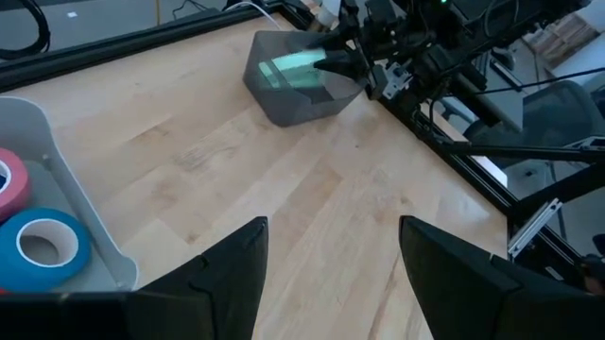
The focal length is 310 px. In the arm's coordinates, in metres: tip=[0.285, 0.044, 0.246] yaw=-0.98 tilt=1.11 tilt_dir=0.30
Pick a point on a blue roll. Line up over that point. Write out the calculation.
Blue roll: pixel (43, 247)
Going straight down, the gripper lands: below the image
Error right in the image ~ -0.133 m
Error up in the image ~ 0.062 m
Image right, in the arm's axes = (cos(yaw), sin(yaw)) = (cos(-0.98), sin(-0.98)) = (0.557, -0.830)
Image up, in the arm's axes = (-sin(yaw), cos(yaw)) = (0.830, 0.557)
Move = error right * image right + error up * image up = -0.133 * (0.557, -0.830) + 0.062 * (0.830, 0.557) = (-0.023, 0.145) m
New position = tip + move = (0.285, 0.044) + (-0.023, 0.145) = (0.262, 0.189) m
Length of the move = sqrt((-0.023)**2 + 0.145**2) = 0.147 m
Lined up before moving (within 0.02 m)? 0.147 >= 0.02, so no
